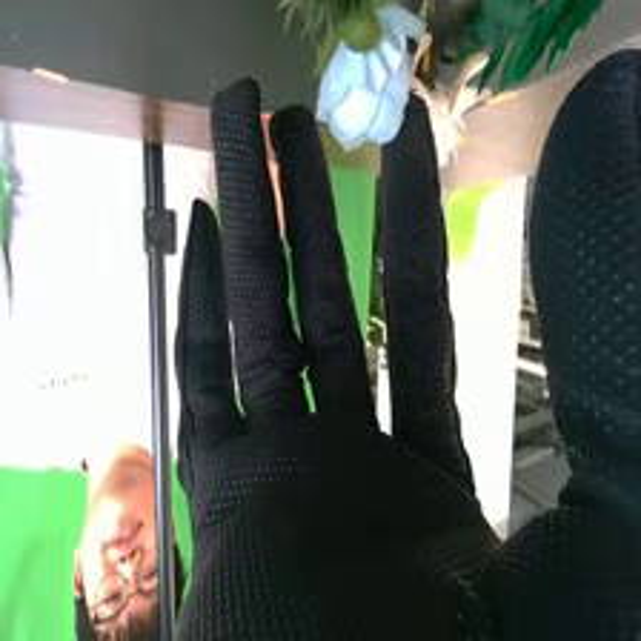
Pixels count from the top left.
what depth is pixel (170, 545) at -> 432 mm
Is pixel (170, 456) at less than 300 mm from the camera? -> no
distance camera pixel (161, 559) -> 427 mm
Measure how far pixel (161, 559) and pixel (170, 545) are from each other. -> 14 mm
